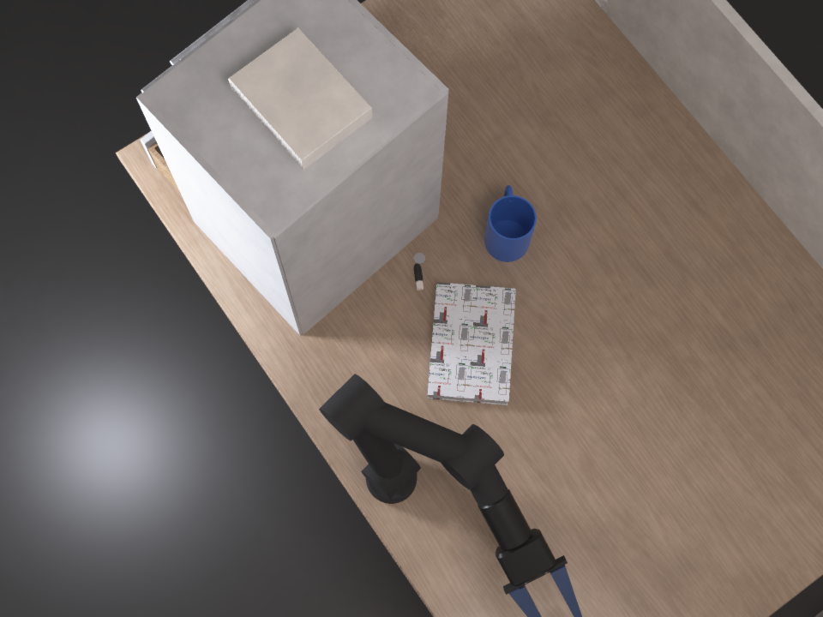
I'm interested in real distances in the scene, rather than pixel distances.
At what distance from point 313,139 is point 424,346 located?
0.563m

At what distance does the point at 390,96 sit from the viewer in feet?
5.458

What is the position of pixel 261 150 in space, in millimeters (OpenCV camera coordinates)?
(-209, -220, 1638)

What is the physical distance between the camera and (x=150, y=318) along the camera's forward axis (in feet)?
8.841

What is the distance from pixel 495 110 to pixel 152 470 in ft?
3.620

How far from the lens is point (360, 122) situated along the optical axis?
1.635 metres

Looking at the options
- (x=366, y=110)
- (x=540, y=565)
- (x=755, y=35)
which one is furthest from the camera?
(x=755, y=35)

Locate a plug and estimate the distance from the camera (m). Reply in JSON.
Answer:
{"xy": [418, 277], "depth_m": 2.081}

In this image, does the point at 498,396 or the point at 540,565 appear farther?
the point at 498,396

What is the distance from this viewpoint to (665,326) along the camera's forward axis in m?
2.073

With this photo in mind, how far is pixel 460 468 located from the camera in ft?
5.569

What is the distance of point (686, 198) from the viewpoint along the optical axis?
2.145m

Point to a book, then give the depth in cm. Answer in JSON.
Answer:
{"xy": [471, 344], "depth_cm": 203.1}

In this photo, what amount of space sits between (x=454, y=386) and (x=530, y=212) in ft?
1.072

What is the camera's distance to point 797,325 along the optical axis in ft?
6.811

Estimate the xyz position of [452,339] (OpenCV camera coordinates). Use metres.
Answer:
(0.070, 0.054, 2.032)

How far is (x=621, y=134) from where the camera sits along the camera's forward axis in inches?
85.85

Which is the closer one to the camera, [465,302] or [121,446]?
[465,302]

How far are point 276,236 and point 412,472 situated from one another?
1.633ft
